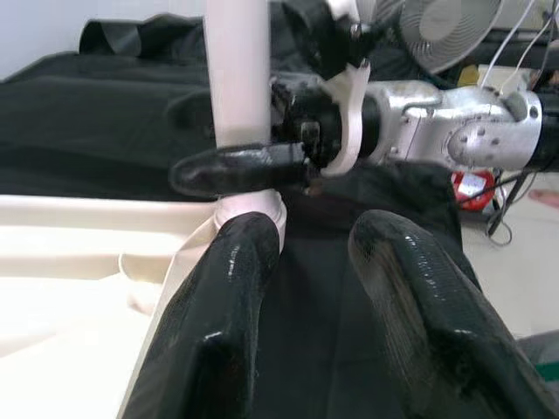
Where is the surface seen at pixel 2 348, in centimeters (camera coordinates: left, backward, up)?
(14.6, -18.4, -7.3)

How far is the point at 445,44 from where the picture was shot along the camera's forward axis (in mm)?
203

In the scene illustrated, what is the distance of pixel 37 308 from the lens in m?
0.201

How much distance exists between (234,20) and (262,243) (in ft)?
0.445

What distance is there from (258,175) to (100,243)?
4.84 inches

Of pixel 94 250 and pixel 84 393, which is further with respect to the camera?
pixel 94 250

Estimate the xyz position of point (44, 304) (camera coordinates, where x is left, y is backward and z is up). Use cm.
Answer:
(13.6, -20.2, -5.5)

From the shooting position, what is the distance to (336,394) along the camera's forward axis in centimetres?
19.1

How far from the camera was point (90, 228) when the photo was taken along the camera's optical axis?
0.244m

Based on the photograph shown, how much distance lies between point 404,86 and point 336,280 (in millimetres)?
137

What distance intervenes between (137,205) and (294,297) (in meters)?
0.124

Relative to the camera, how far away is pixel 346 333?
0.715 ft

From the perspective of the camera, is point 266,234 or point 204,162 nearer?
point 266,234

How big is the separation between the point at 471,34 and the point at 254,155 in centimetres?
14.3

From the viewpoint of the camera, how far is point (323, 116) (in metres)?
0.210

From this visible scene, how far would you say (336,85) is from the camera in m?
0.196

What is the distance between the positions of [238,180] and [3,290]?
0.520 ft

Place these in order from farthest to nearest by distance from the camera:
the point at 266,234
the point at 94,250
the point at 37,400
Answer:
1. the point at 94,250
2. the point at 37,400
3. the point at 266,234

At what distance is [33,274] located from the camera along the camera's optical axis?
0.217 metres

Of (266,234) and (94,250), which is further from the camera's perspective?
(94,250)

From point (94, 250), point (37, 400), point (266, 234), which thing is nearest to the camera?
point (266, 234)

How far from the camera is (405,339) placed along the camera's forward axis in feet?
0.210

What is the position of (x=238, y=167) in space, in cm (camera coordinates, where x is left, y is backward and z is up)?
(2.2, -18.1, 2.1)
